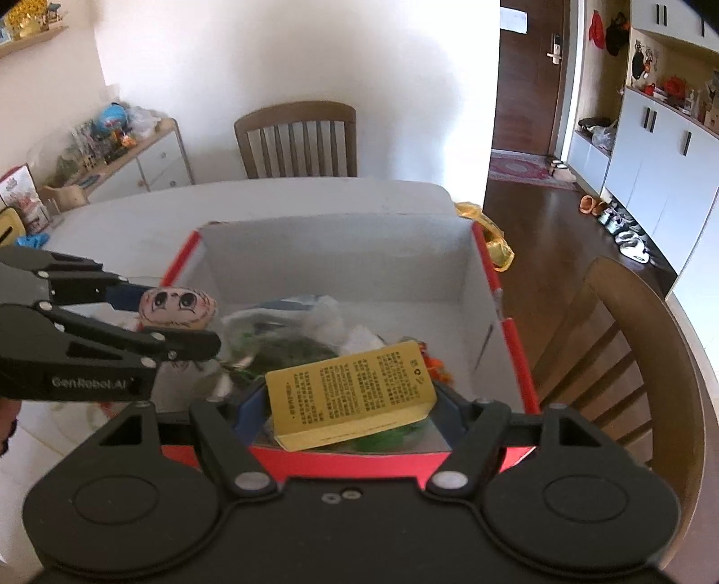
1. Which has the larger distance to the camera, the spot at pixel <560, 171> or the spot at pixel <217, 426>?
spot at pixel <560, 171>
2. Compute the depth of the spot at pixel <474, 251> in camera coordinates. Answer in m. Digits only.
0.278
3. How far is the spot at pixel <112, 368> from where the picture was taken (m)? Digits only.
0.107
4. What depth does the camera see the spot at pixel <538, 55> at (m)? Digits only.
1.799
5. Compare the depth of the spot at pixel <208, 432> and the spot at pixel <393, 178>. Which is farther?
spot at pixel <393, 178>
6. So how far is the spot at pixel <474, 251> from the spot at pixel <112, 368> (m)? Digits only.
0.276
